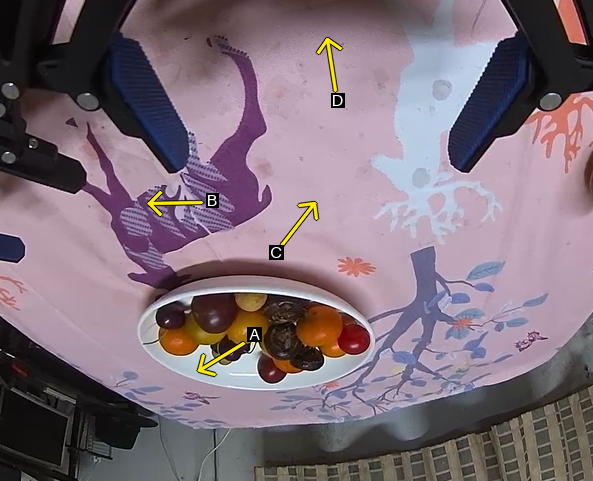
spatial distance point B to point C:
12.2 cm
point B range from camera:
22.0 cm
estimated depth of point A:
39.2 cm
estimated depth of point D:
14.4 cm
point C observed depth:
22.6 cm
